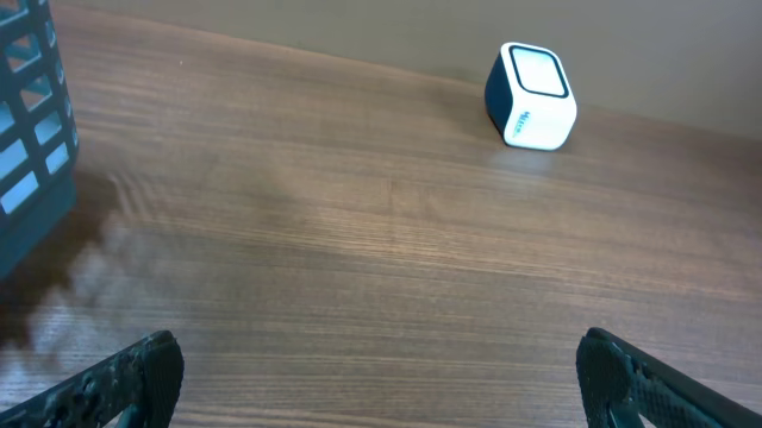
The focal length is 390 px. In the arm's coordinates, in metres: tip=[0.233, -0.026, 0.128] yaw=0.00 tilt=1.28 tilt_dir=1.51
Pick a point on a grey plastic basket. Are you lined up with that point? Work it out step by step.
Grey plastic basket: at (38, 131)
Where the gripper would land, going straight down: below the picture
Error right in the picture ≈ -0.185 m
Error up in the picture ≈ 0.142 m
Picture right, in the arm's axes = (cos(yaw), sin(yaw)) = (cos(0.00), sin(0.00)) = (1.000, 0.000)
Picture up, in the arm's axes = (-sin(yaw), cos(yaw)) = (0.000, 1.000)
Move = error right × picture right + error up × picture up = -0.185 × (1.000, 0.000) + 0.142 × (0.000, 1.000) = (-0.185, 0.142) m
Goal = tip + move = (0.233, -0.026) + (-0.185, 0.142) = (0.048, 0.116) m
Length of the move = √((-0.185)² + 0.142²) = 0.233 m
Lined up (within 0.02 m)? 0.233 ≥ 0.02, so no
